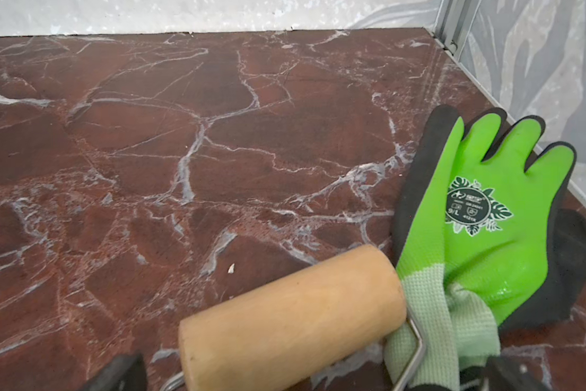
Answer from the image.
Q: How far off are the gripper fingertips from the wooden rolling pin located at x=256, y=342?
A: About 0.052 m.
